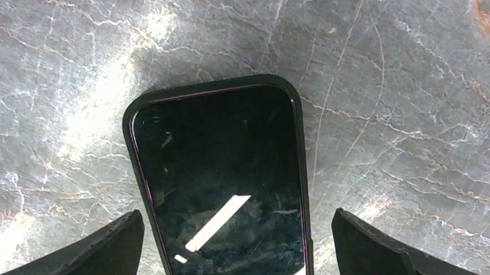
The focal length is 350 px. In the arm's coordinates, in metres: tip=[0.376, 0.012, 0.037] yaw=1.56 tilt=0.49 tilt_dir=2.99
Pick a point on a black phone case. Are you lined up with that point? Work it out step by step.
Black phone case: pixel (191, 91)
Spot straight below the gripper: (236, 204)
Error right in the picture ≈ -0.019 m
Error up in the picture ≈ 0.053 m
Picture right, in the arm's axes = (cos(yaw), sin(yaw)) = (cos(1.56), sin(1.56)) = (0.011, 1.000)
Picture up, in the arm's axes = (-sin(yaw), cos(yaw)) = (-1.000, 0.011)
Move = error right * picture right + error up * picture up = -0.019 * (0.011, 1.000) + 0.053 * (-1.000, 0.011) = (-0.053, -0.018) m
New position = tip + move = (0.376, 0.012) + (-0.053, -0.018) = (0.323, -0.006) m
Distance to move = sqrt((-0.053)^2 + (-0.018)^2) = 0.056 m
Lined up (within 0.02 m)? 0.056 >= 0.02, so no
